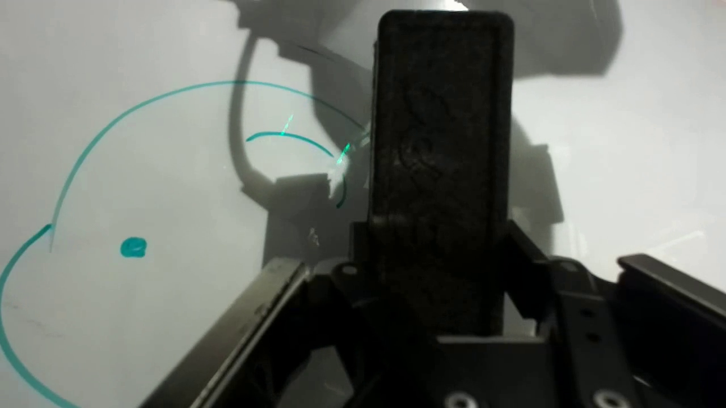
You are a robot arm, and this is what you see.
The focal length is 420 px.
- Guess how far pixel [692, 40] is from the lens.
A: 251 mm B: 613 mm C: 392 mm D: 958 mm
- C
- How far into the scene is pixel [463, 96], counting from the camera?
A: 149 mm B: 38 mm C: 19 mm D: 75 mm
- A
- Pixel [390, 126] is how far from the camera?
A: 150 mm B: 274 mm
- A
